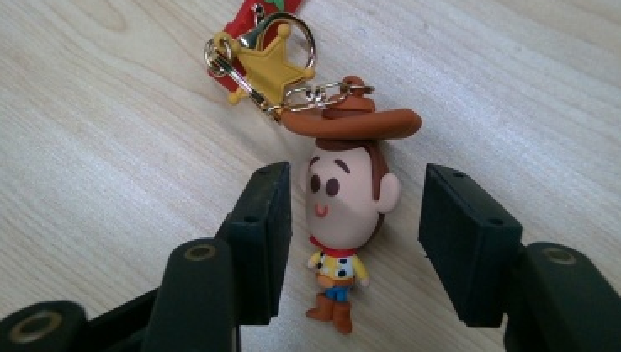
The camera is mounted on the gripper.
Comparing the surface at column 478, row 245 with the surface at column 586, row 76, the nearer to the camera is the surface at column 478, row 245.
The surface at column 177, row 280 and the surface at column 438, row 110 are 4.0 in apart.
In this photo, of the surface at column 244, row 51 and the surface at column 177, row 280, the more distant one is the surface at column 244, row 51.
